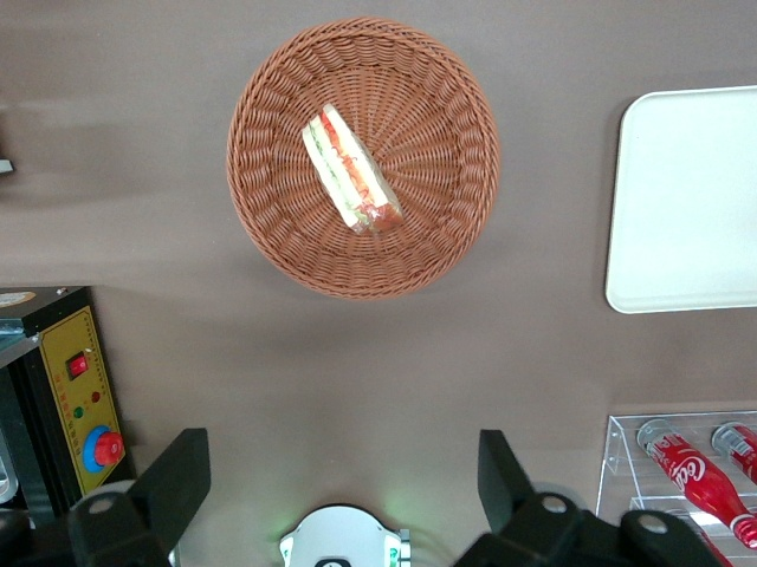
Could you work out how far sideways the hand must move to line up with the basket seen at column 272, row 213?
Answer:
left: 11.3 cm
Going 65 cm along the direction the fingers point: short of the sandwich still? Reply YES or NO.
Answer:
NO
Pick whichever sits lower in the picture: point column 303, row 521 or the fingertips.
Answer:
point column 303, row 521
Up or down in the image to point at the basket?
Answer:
up
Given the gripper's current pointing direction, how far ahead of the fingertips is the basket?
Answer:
about 39.2 cm
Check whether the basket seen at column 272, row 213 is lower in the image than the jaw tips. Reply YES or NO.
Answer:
NO
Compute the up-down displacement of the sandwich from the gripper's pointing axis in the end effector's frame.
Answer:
up: 11.8 cm
